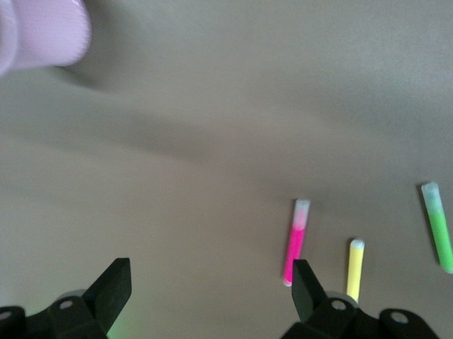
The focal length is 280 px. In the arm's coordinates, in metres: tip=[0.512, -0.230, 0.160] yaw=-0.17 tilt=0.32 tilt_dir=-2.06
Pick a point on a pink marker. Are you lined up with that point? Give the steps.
Pink marker: at (302, 205)
Where the gripper would land: (233, 173)
Gap right in the image ~ 0.081 m
Gap up in the image ~ -0.039 m
Image right, in the arm's axes = (cos(yaw), sin(yaw)) = (cos(-0.17), sin(-0.17)) = (0.986, -0.169)
Image up, in the arm's axes = (-sin(yaw), cos(yaw)) = (0.169, 0.986)
Move = gap right * image right + gap up * image up = 0.081 * (0.986, -0.169) + (-0.039) * (0.169, 0.986) = (0.073, -0.052) m
Goal = tip + move = (0.512, -0.230) + (0.073, -0.052) = (0.585, -0.282) m
Distance to move = sqrt(0.073**2 + (-0.052)**2) = 0.090 m
Lined up (within 0.02 m)? 0.090 >= 0.02, so no
